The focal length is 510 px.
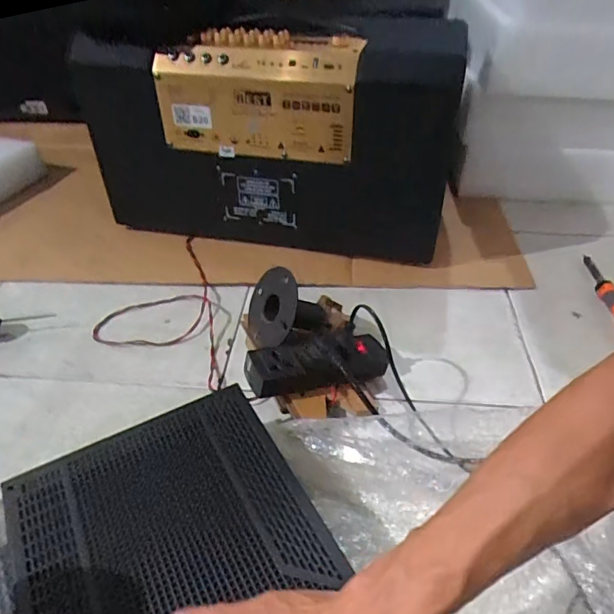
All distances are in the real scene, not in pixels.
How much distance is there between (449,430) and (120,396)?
0.389 m

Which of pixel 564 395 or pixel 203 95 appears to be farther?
pixel 203 95

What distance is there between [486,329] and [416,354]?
0.360 feet

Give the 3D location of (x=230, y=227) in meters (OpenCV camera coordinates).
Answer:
(-0.125, -0.130, 0.828)

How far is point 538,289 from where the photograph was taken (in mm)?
762

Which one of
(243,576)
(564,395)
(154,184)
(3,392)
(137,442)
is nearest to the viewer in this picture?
(564,395)

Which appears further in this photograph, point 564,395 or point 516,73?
point 516,73

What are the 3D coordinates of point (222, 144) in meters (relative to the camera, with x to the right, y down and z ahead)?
(-0.124, -0.237, 0.736)

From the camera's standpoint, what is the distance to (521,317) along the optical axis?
71.2 centimetres

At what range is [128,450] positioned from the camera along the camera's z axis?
478 mm

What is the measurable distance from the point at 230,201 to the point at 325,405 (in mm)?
378

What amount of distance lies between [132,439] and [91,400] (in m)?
0.158

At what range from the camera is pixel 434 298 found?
74.6 cm

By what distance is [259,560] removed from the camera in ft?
1.323

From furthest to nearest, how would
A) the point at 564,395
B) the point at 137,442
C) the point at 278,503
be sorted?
the point at 137,442 → the point at 278,503 → the point at 564,395

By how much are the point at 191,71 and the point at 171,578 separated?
599mm

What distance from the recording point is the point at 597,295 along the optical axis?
739 millimetres

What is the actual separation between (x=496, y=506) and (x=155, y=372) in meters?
0.469

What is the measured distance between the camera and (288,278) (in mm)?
588

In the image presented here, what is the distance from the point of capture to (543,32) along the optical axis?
71.6cm

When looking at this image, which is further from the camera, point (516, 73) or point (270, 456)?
point (516, 73)

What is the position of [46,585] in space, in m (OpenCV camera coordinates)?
(-0.201, 0.216, 0.390)

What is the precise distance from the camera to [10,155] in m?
1.072
